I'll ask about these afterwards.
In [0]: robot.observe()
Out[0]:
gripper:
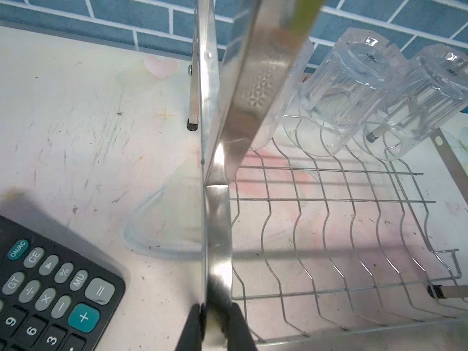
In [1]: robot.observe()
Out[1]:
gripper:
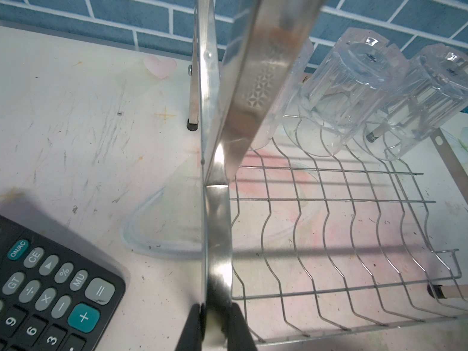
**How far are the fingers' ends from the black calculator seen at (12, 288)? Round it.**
Estimated at 18 cm.

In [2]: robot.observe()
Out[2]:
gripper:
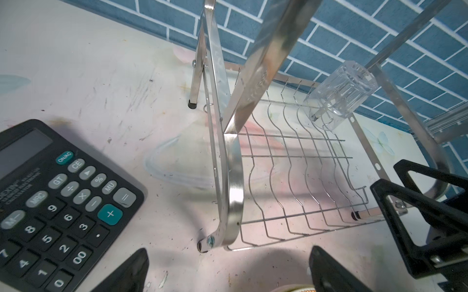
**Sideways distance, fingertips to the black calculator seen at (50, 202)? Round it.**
Something like 18 cm to the left.

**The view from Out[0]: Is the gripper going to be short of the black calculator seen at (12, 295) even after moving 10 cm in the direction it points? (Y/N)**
N.

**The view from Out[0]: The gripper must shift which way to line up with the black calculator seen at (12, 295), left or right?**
That's left.

